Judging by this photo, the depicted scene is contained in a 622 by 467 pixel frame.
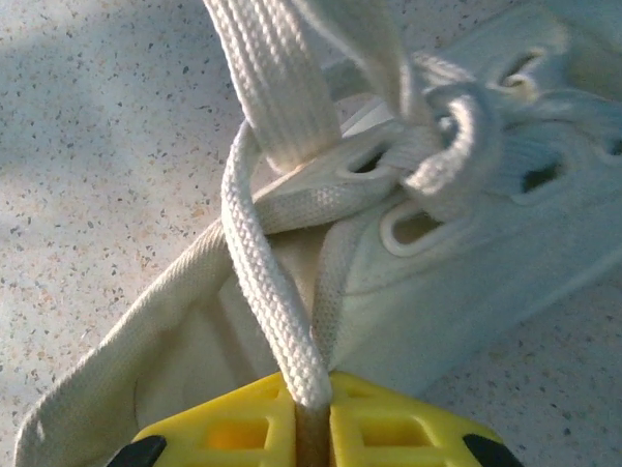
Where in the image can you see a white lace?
[268,290]

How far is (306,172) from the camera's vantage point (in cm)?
9.9

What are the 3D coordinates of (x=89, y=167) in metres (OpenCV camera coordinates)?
(-0.116, -0.035, 0.210)

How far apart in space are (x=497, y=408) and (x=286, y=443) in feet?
0.395

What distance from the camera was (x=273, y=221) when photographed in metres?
0.097

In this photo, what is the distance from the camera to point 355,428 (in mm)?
65

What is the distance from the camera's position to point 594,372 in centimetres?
14.7

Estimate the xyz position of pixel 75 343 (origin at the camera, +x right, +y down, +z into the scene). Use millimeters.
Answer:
(-114, 53, 192)

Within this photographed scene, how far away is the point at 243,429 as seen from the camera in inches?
2.76

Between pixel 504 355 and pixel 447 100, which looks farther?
pixel 504 355

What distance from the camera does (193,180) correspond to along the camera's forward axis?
196 mm

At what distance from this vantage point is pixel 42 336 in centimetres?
19.6

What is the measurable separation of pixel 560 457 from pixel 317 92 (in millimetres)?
152

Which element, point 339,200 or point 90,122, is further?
point 90,122

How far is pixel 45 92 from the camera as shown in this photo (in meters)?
0.226

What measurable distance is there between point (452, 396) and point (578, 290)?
6.2 centimetres

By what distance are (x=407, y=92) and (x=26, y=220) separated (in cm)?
21.0

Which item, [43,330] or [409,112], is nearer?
[409,112]
